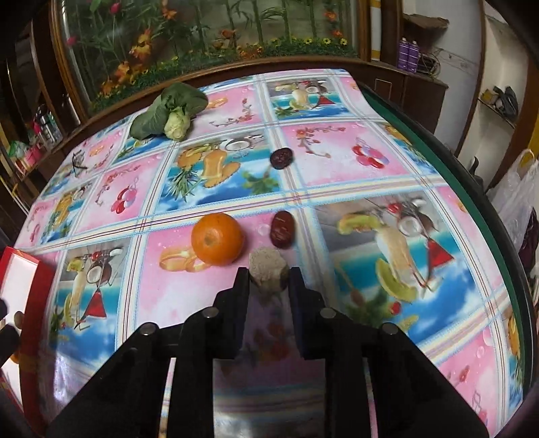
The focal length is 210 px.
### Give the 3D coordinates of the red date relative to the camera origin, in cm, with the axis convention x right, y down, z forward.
1.0, 0.5, 13.4

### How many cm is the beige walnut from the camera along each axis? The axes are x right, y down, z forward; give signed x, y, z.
0.1, 2.5, 11.5

